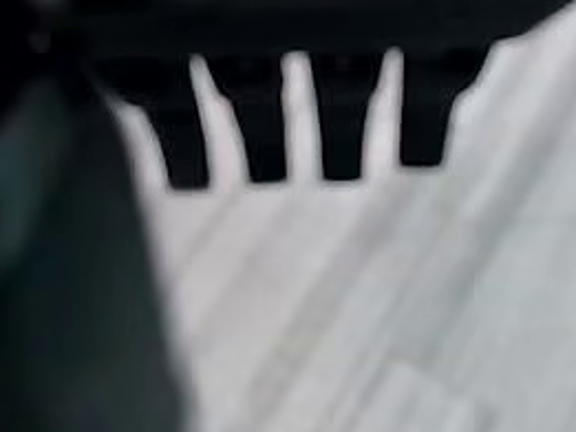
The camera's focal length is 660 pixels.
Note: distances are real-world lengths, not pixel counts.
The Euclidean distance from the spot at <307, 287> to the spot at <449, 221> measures 16cm.
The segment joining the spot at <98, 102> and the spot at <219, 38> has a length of 2cm.
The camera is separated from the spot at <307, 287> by 68cm.
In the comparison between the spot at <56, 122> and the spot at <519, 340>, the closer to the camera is the spot at <56, 122>.
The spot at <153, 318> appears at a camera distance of 9cm.
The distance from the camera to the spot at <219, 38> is 7cm.
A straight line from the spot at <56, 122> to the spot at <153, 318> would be 3cm long.
